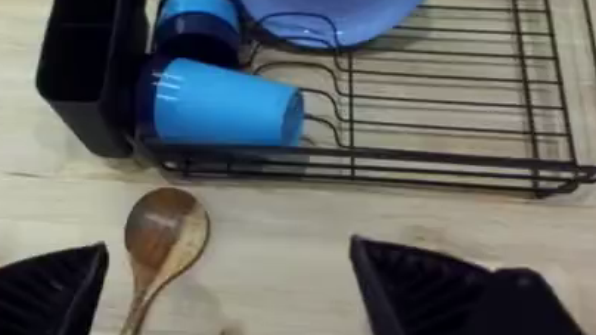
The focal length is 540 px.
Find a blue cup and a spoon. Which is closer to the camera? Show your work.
Blue cup: at (207, 105), depth ≈ 40.8 cm
Spoon: at (167, 220), depth ≈ 46.2 cm
Depths: 40.8 < 46.2
Closer: blue cup
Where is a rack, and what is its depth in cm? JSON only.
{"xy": [466, 105], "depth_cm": 50.7}
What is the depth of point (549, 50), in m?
0.522
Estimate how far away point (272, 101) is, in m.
0.394
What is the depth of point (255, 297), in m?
0.453
